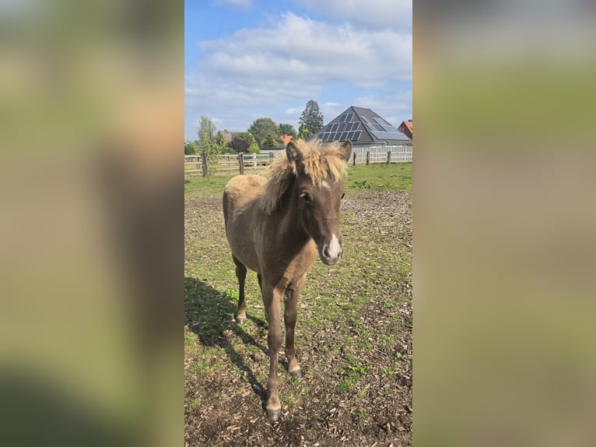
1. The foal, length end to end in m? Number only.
1.12
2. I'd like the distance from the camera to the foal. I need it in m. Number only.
1.48
